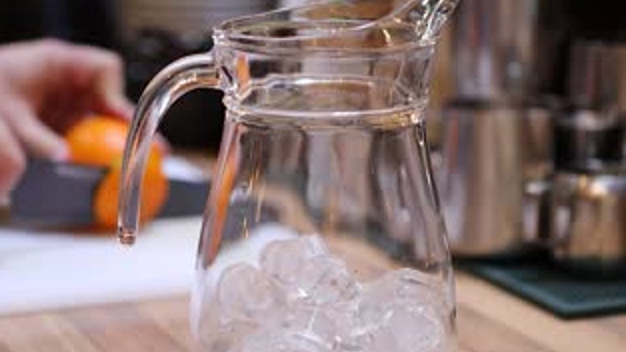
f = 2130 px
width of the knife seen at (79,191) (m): 0.05
